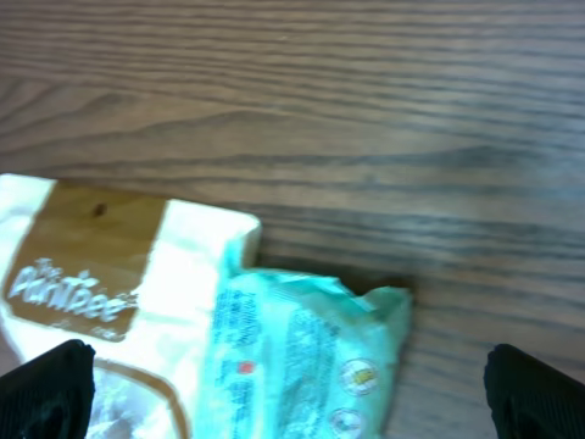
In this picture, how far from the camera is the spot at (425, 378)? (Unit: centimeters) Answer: I'd estimate 14.4 cm.
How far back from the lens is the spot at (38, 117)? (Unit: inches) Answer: It's 9.2 in away.
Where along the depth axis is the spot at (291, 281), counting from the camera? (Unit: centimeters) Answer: Estimated at 13.7 cm.
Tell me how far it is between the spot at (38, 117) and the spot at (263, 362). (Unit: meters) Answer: Just about 0.200 m.
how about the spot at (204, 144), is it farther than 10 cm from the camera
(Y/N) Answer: Y
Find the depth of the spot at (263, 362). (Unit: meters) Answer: About 0.143 m from the camera.
